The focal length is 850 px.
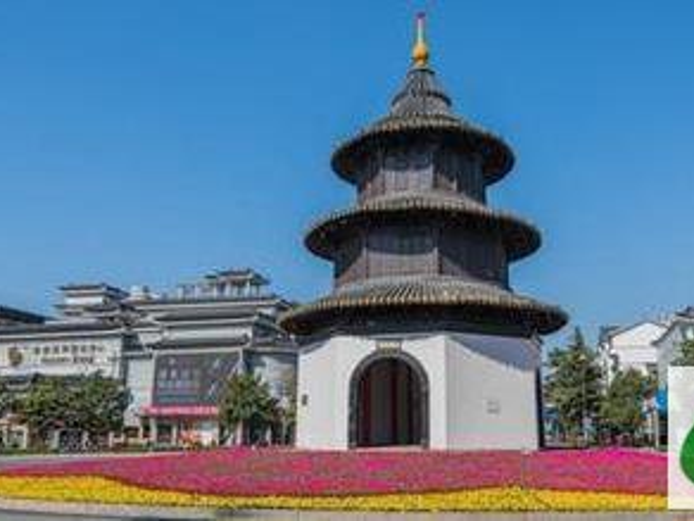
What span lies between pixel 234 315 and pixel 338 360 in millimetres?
54710

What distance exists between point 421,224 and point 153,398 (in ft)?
186

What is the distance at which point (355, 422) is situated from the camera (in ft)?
78.1

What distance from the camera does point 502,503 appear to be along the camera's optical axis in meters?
15.0

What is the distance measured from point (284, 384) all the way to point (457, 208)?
50.6 meters

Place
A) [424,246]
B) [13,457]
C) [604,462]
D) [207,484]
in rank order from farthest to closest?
[13,457]
[424,246]
[604,462]
[207,484]

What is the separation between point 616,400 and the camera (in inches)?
2361

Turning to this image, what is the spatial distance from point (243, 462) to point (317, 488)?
459cm

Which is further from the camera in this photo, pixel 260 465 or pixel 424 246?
pixel 424 246

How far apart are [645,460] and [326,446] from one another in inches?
340

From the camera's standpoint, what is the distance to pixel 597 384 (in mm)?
58922

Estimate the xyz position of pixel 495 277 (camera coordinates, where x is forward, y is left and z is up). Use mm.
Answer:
(25744, -4573, -508)

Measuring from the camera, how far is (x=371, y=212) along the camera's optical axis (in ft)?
80.5

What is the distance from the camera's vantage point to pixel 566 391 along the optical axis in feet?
187

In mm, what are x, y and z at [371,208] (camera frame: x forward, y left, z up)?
(24440, -744, 1510)

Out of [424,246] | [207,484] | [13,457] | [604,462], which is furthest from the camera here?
[13,457]

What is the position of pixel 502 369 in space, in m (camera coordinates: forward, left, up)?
(23.64, -4.40, -3.08)

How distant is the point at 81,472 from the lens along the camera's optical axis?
20952 mm

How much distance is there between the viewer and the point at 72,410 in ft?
215

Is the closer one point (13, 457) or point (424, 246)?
point (424, 246)

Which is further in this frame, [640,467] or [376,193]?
[376,193]

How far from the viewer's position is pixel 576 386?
188ft

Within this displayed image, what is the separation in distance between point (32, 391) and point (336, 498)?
188 feet
